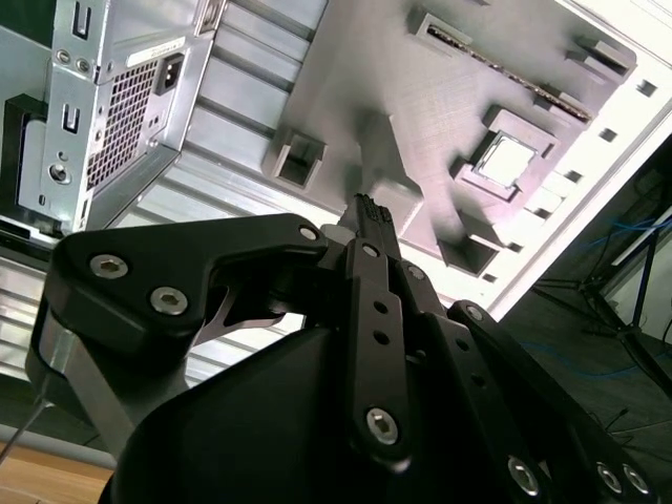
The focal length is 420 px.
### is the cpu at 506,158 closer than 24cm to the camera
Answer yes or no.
no

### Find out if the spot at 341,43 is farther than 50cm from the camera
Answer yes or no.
no

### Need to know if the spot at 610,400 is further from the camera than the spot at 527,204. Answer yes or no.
yes

